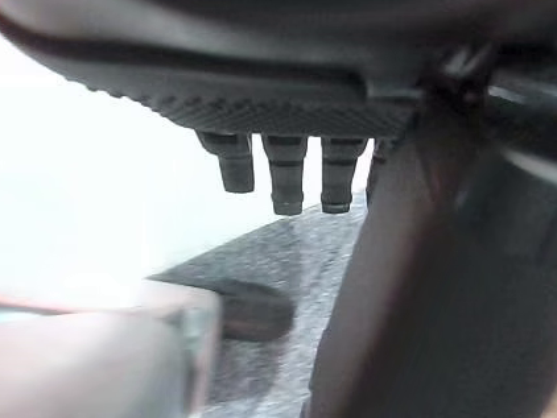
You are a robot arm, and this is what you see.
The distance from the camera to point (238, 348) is 50.2 cm.
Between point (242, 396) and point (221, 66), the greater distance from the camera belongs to point (242, 396).
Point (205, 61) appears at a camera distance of 6.4 cm.
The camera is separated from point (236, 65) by 6.3 cm.
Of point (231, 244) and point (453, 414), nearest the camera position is point (453, 414).
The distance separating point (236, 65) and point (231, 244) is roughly 46.0 cm.
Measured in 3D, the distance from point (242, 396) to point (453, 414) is 46.6 cm.
